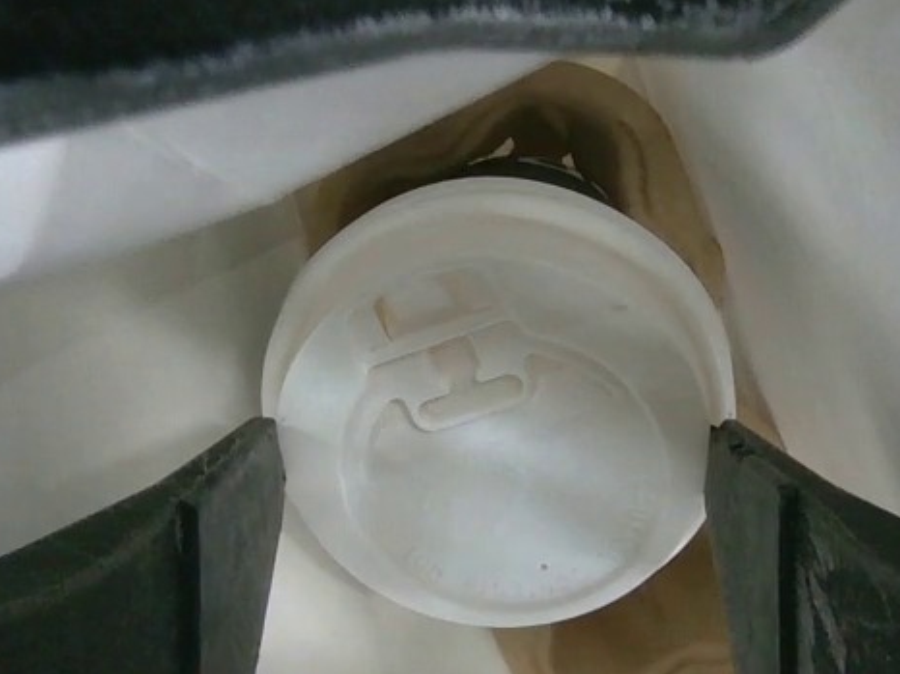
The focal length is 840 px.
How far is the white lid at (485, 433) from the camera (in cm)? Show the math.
Real span ≈ 8.0 cm
Edges: (434, 614), (556, 187)
Span in the image = sqrt((556 - 434)^2 + (614 - 187)^2) = 444 px
Distance = focal length * real span / span in the image = 840 * 8.0 / 444 = 15.1 cm
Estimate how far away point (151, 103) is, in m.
0.039
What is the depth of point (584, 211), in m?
0.135
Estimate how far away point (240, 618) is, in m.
0.119
